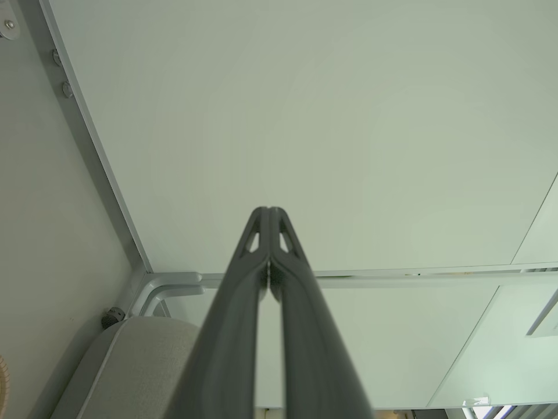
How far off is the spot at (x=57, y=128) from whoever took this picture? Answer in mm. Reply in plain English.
The camera is separated from the spot at (x=57, y=128) by 652 mm.
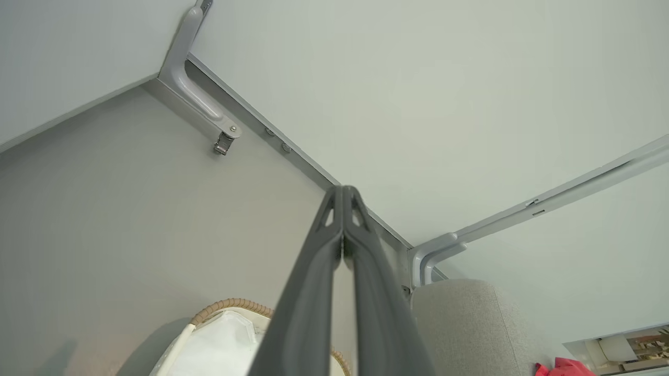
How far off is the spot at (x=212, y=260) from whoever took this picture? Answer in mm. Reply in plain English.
The camera is separated from the spot at (x=212, y=260) by 524 mm.
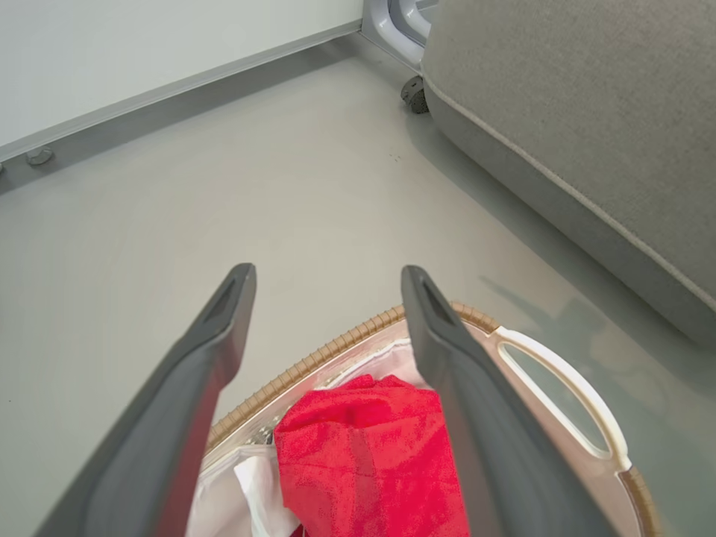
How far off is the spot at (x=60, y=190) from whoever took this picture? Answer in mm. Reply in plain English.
The camera is separated from the spot at (x=60, y=190) by 499 mm.
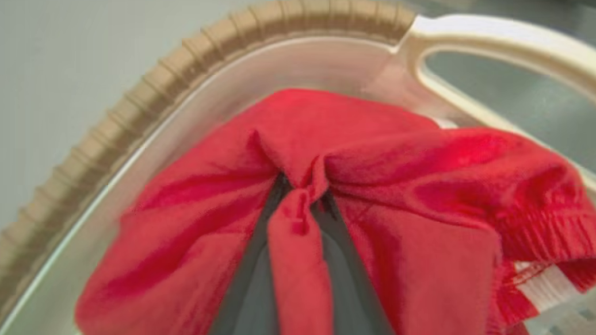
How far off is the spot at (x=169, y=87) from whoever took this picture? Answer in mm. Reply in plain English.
The camera is separated from the spot at (x=169, y=87) by 102 mm.
